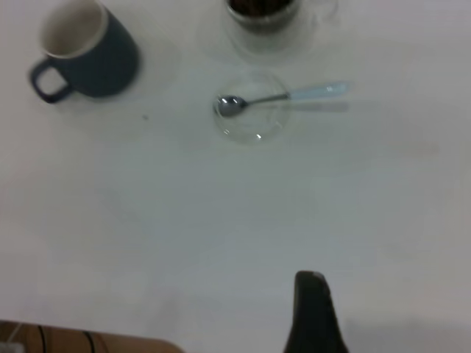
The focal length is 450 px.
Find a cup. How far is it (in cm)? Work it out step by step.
Location: (93, 37)
Edge pixels: (45, 54), (135, 42)
Span in the image = √((135 − 45)² + (54 − 42)²) = 91 px
Actual span ≈ 10.7 cm
Depth = focal length × actual span / span in the image = 450 × 10.7 / 91 = 52.9 cm
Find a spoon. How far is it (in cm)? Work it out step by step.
Location: (229, 106)
Edge pixels: (215, 108), (346, 92)
Span in the image = √((346 − 215)² + (108 − 92)²) = 132 px
Actual span ≈ 14.7 cm
Depth = focal length × actual span / span in the image = 450 × 14.7 / 132 = 50.1 cm
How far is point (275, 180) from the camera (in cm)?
47.7
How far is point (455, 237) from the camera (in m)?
0.423
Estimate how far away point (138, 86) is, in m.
0.554
